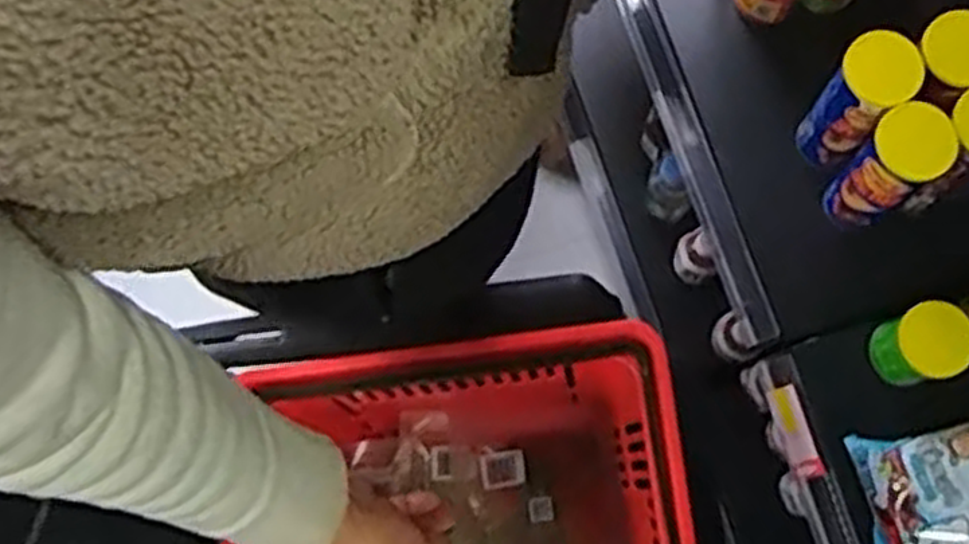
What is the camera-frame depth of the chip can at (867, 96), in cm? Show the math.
Edges: (797, 147), (915, 43)
True size parallel to the image plane ≈ 15.2 cm
Size in pixels = √((915 − 797)² + (147 − 43)²) = 157 px
Focal length ≈ 980 px
Distance from the camera = focal length × true size / size in pixels = 980 × 15.2 / 157 = 94.9 cm
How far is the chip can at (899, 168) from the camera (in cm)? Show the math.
Edges: (824, 208), (951, 119)
True size parallel to the image plane ≈ 14.6 cm
Size in pixels = √((951 − 824)² + (208 − 119)²) = 155 px
Distance from the camera = focal length × true size / size in pixels = 980 × 14.6 / 155 = 92.3 cm
